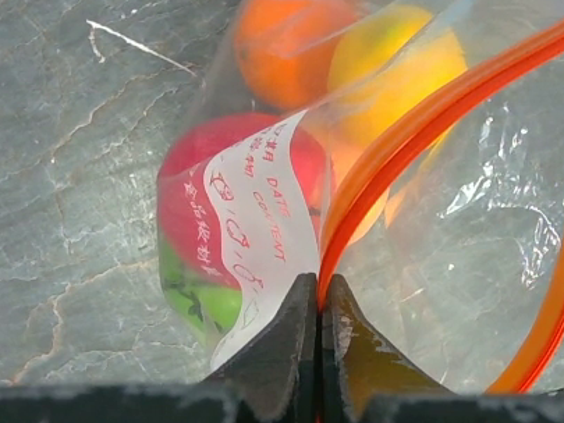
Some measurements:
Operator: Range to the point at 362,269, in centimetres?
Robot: about 37.4 cm
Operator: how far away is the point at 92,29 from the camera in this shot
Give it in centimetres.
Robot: about 33.2 cm
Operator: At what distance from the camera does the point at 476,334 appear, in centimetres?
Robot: about 39.3 cm
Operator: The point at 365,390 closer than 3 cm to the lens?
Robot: no
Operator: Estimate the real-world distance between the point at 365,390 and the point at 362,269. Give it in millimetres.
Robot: about 304 mm
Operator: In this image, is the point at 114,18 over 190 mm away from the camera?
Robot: yes
